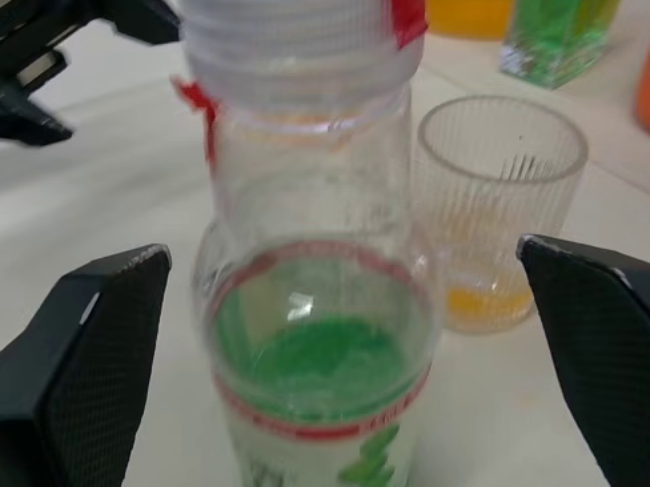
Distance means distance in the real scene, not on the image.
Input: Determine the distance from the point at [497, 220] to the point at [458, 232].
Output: 18 millimetres
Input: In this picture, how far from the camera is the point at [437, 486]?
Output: 208 millimetres
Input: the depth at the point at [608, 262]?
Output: 79 millimetres
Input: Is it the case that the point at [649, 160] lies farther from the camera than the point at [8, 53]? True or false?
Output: True
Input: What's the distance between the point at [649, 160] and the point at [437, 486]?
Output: 281 millimetres
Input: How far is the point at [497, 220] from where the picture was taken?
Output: 213 millimetres
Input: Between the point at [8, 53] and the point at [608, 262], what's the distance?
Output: 244 millimetres
